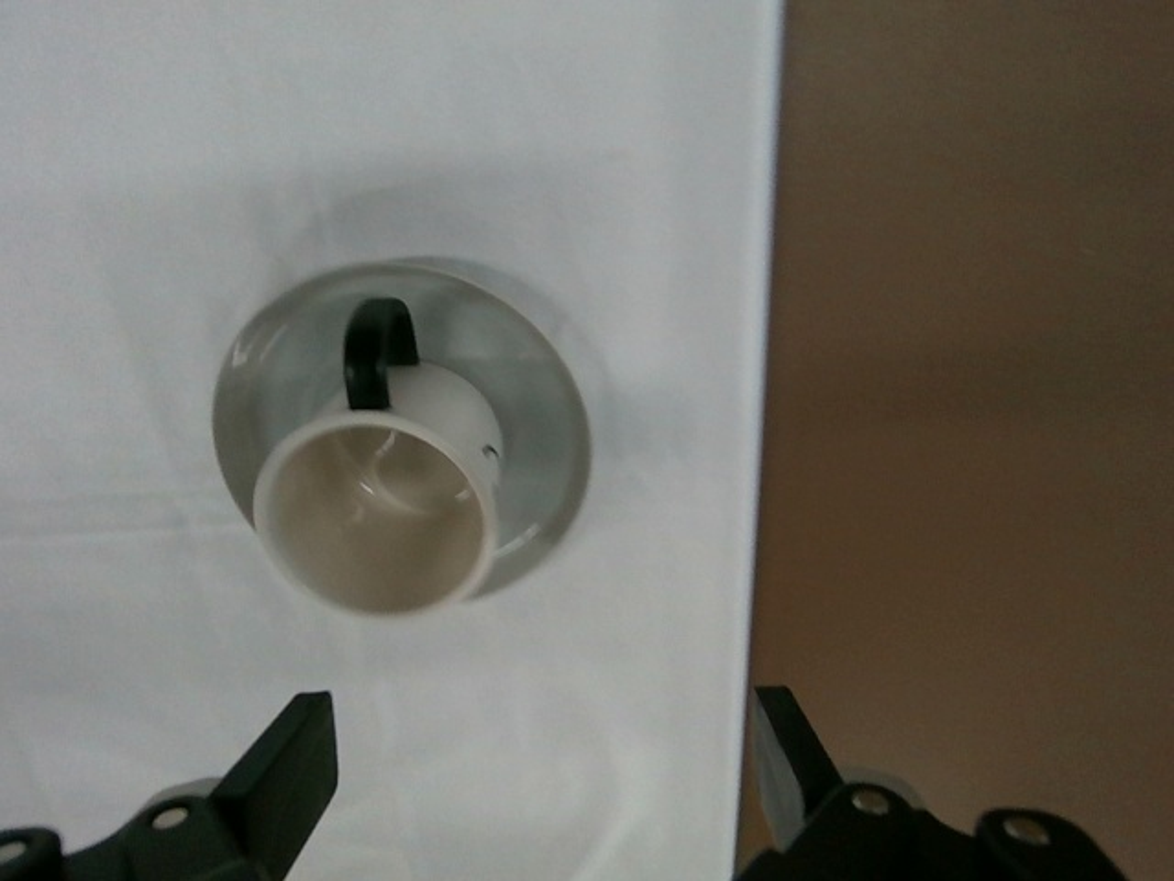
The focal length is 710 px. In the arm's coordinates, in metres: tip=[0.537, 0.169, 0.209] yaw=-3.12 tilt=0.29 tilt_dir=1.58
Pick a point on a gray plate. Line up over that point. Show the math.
Gray plate: pixel (534, 390)
Going straight down, the gripper lands at: (566, 403)
Gap right in the image ≈ -0.016 m
Gap up in the image ≈ 0.007 m
Image right, in the arm's axes = (cos(yaw), sin(yaw)) = (cos(-3.12), sin(-3.12)) = (-1.000, -0.022)
Image up, in the arm's axes = (-sin(yaw), cos(yaw)) = (0.022, -1.000)
Move = gap right · image right + gap up · image up = -0.016 · (-1.000, -0.022) + 0.007 · (0.022, -1.000) = (0.016, -0.007) m
New position = tip + move = (0.537, 0.169) + (0.016, -0.007) = (0.553, 0.162) m
Length of the move = √(0.016² + (-0.007)²) = 0.017 m
Already lined up (within 0.02 m)? 0.017 < 0.02, so yes
